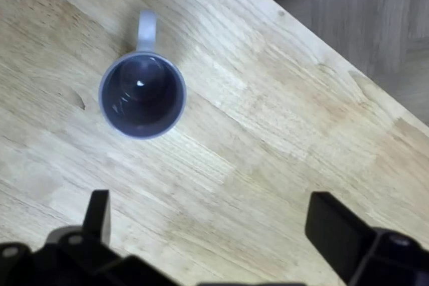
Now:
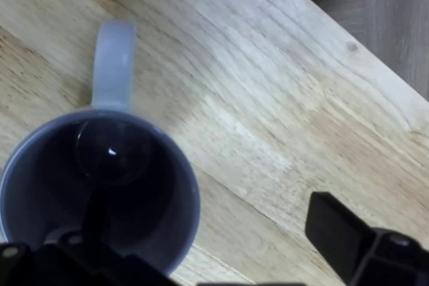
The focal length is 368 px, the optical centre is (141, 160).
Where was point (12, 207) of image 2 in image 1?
[104, 97]
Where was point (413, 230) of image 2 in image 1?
[322, 126]
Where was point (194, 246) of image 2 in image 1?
[188, 137]
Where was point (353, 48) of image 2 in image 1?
[282, 14]
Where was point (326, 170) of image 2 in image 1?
[268, 89]
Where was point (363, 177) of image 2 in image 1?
[290, 93]
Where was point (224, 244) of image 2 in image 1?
[208, 137]
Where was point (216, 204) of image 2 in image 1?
[202, 112]
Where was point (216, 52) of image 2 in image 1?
[201, 19]
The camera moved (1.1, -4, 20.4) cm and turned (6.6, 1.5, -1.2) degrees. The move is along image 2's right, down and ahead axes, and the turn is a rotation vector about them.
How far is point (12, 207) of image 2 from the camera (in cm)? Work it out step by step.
Same point in image 1: (104, 97)
Lens distortion: small
Without the rotation = (104, 97) rotated by (-6.6, -1.5, 1.2) degrees = (96, 139)
Parallax in x = 96 − 12 = 84 px
Pixels from centre = 96 − 141 = -45 px
Depth = (focal length × move right − pixels from centre × move ahead) / parallax = (368 × 1.1 − (-45) × 20.4) / 84 = (404.8 − (-918)) / 84 = 1322.8 / 84 = 15.7 cm
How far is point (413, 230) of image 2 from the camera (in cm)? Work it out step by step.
Same point in image 1: (322, 126)
Lens distortion: small
Without the rotation = (322, 126) rotated by (-6.6, -1.5, 1.2) degrees = (310, 172)
Parallax in x = 310 − 413 = -103 px
Pixels from centre = 310 − 141 = 169 px
Depth = (focal length × move right − pixels from centre × move ahead) / parallax = (368 × 1.1 − 169 × 20.4) / (-103) = (404.8 − 3447.6) / (-103) = -3042.8 / (-103) = 29.5 cm
